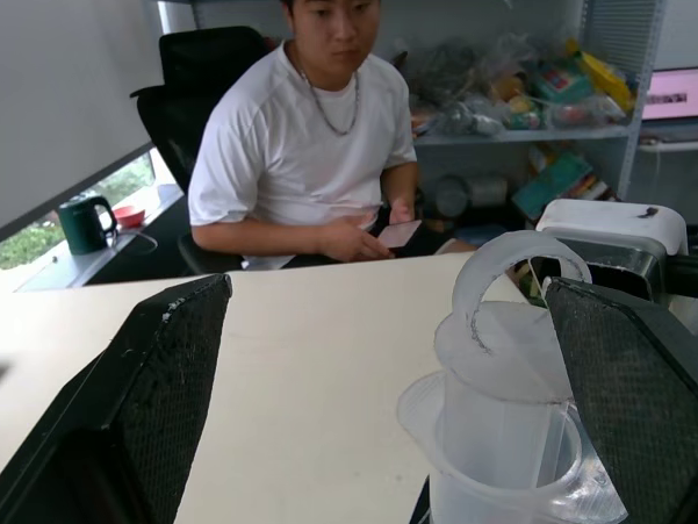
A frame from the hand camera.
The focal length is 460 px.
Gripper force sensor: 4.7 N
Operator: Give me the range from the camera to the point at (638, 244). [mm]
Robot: 145mm
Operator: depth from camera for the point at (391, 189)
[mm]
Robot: 1125mm
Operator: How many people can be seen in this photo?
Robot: One person
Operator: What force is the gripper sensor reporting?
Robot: The gripper force sensor reports 4.7 N.
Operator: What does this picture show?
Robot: A man in a white T-shirt sits at a pale table, with black gripper jaws and translucent plastic containers in the foreground and cluttered shelves behind him.
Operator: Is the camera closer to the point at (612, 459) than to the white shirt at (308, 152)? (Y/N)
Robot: Y
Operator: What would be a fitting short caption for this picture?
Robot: Seated man across from a robot gripper
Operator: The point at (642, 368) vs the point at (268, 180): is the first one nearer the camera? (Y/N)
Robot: Y
